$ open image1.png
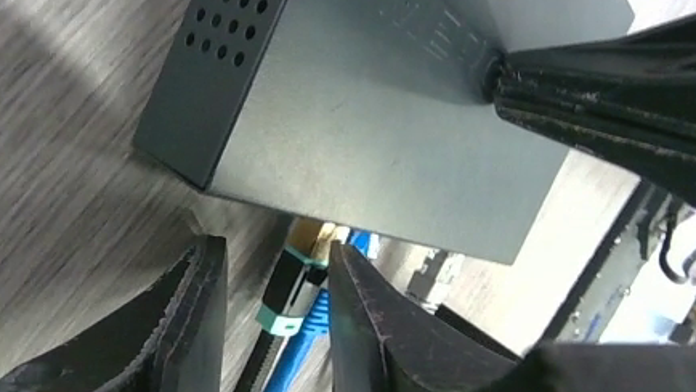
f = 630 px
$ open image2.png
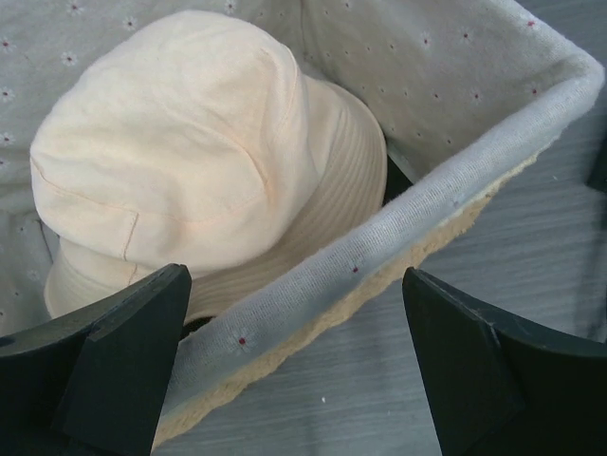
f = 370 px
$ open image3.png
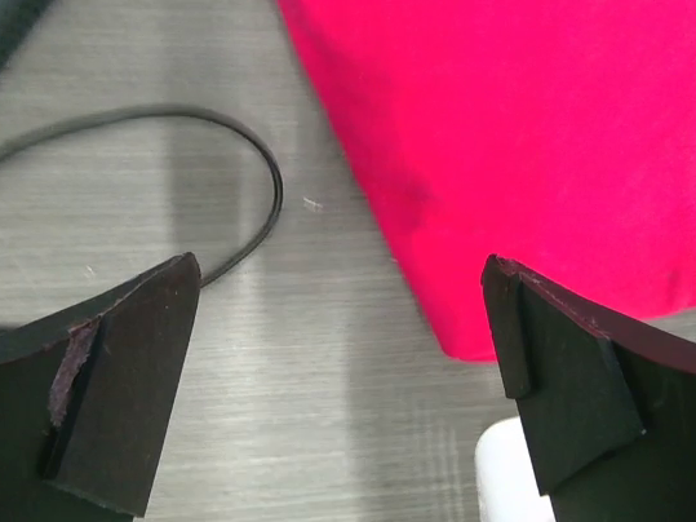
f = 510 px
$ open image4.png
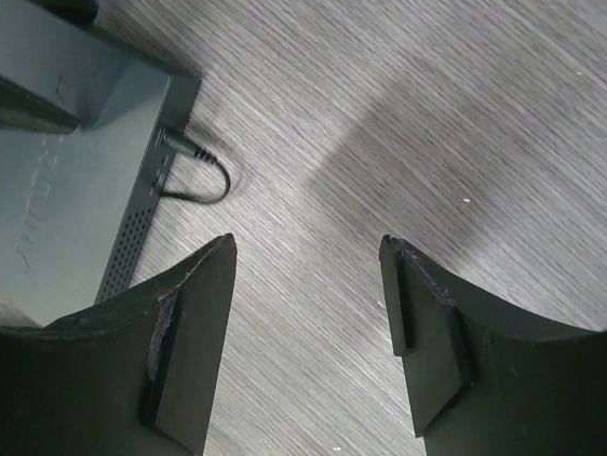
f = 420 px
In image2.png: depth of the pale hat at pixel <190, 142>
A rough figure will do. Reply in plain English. Measured from the camera, the pale hat at pixel <190, 142> is 20 cm away.
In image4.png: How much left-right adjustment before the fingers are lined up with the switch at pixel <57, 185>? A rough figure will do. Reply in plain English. Compared with the fingertips, the switch at pixel <57, 185> sits off to the side by 13 cm to the left.
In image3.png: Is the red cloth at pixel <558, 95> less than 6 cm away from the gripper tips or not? No
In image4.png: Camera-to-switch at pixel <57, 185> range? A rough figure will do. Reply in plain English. The switch at pixel <57, 185> appears at a camera distance of 21 cm.
